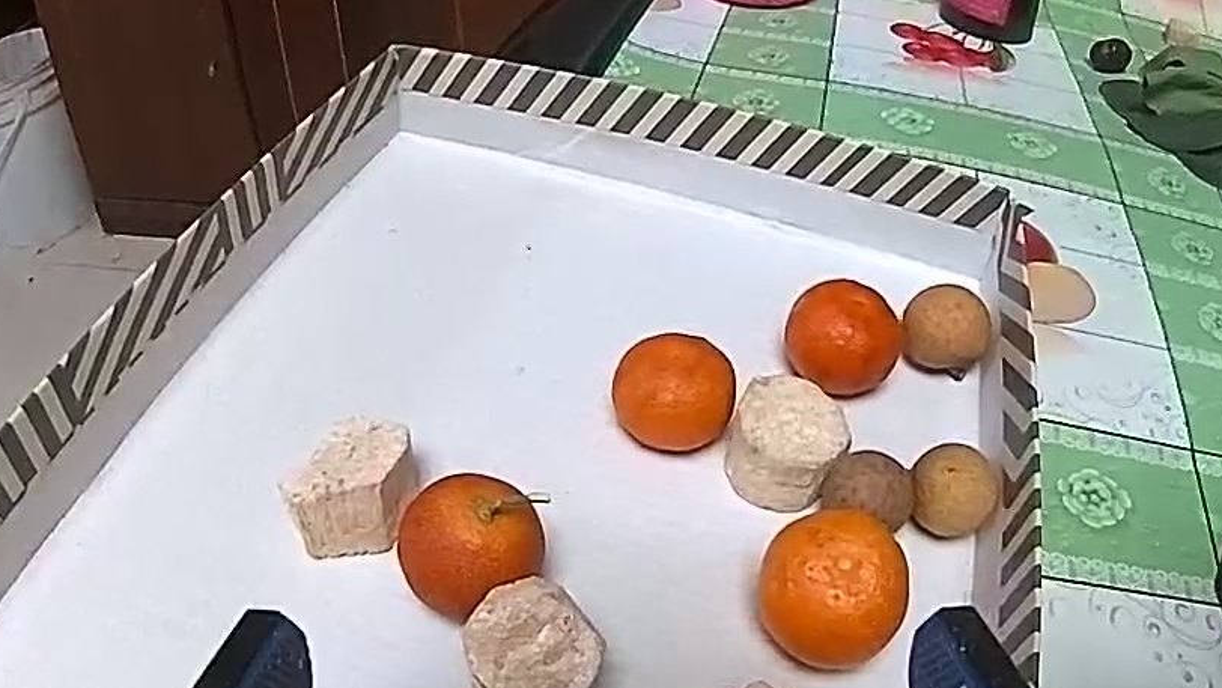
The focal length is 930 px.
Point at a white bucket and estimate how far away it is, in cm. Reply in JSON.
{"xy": [5, 109], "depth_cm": 144.4}
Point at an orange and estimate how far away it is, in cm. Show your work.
Pixel: (832, 571)
Endpoints: (833, 509), (833, 667)
Size in pixels = 667 − 509 = 158 px
True size ≈ 3.3 cm
Depth = focal length × true size ÷ size in pixels = 930 × 3.3 ÷ 158 = 19.4 cm
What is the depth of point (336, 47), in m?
1.45
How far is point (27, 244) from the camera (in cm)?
161.8
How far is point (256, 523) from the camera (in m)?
0.21
